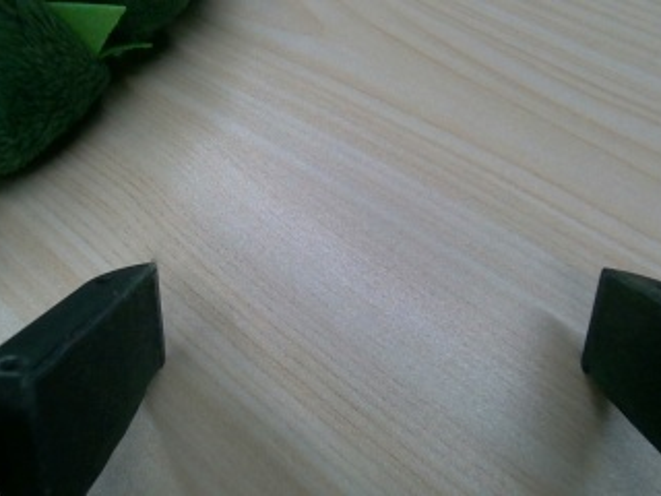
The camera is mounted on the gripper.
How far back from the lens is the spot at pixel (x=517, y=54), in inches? about 5.6 inches
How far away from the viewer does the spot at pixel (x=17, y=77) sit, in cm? about 10.3 centimetres
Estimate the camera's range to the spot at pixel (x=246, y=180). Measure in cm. about 12.1 centimetres
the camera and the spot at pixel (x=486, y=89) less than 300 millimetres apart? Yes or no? yes
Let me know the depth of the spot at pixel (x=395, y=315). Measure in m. about 0.104 metres
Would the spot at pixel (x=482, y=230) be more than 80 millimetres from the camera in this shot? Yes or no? yes
